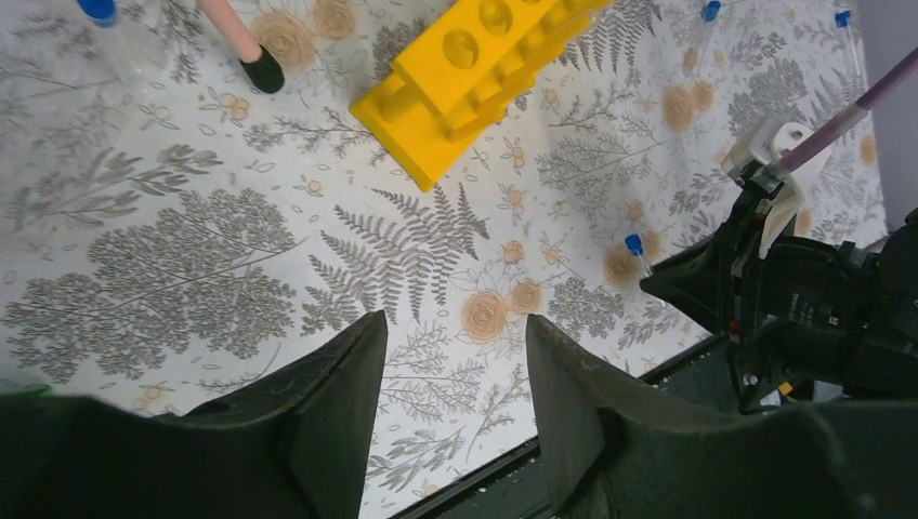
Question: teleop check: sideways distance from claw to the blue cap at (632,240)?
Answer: right by 0.16m

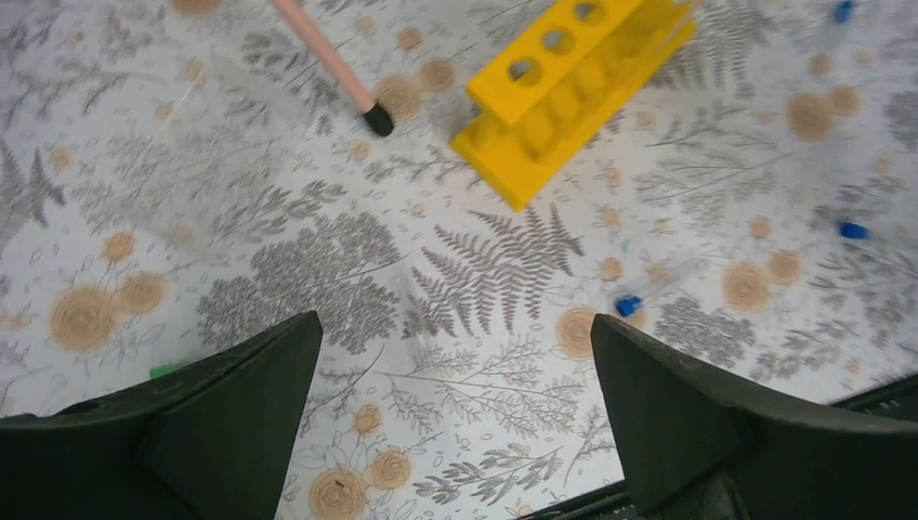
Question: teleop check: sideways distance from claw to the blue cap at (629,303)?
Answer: right by 0.13m

